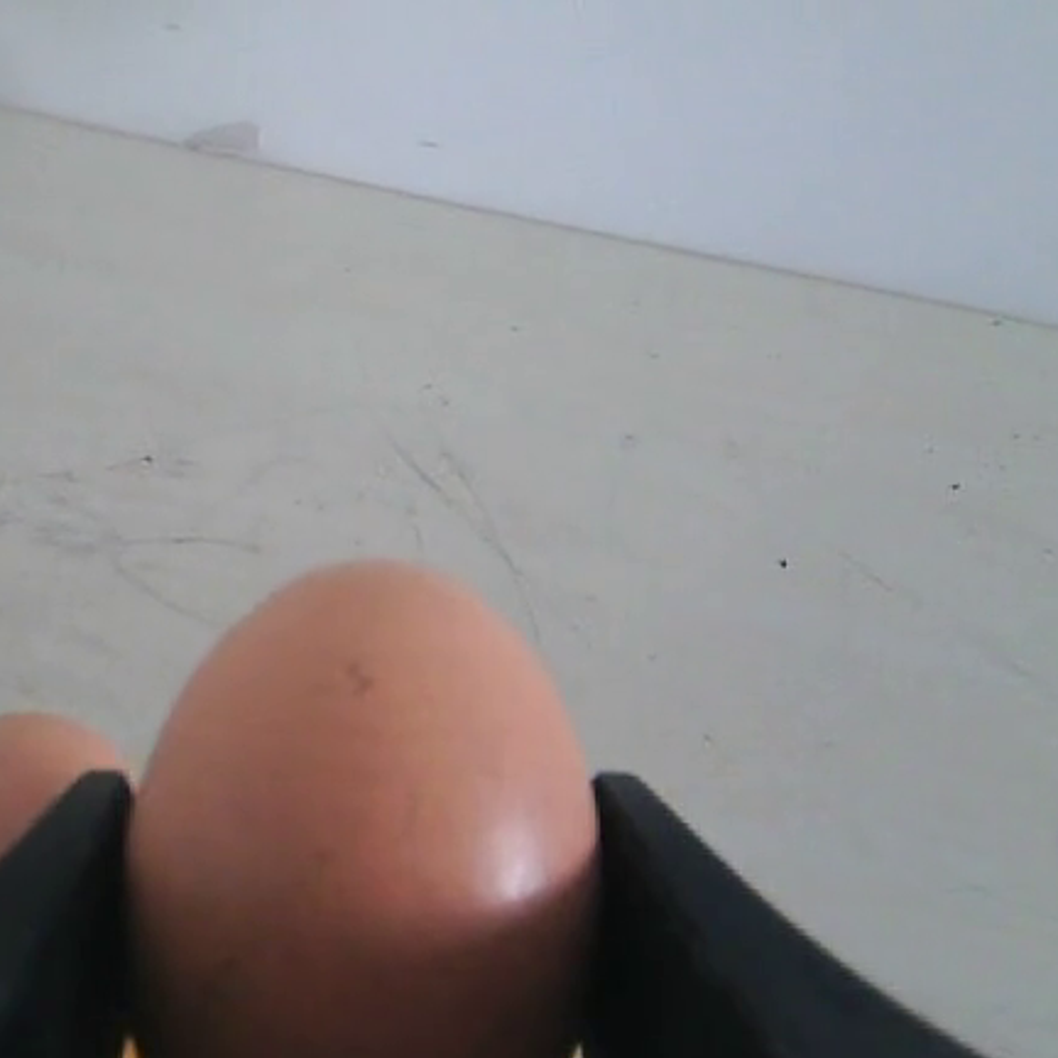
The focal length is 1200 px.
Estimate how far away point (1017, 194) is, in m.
0.30
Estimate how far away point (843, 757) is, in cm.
23.7
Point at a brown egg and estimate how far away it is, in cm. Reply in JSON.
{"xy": [366, 826], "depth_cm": 8.9}
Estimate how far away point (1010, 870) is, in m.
0.23
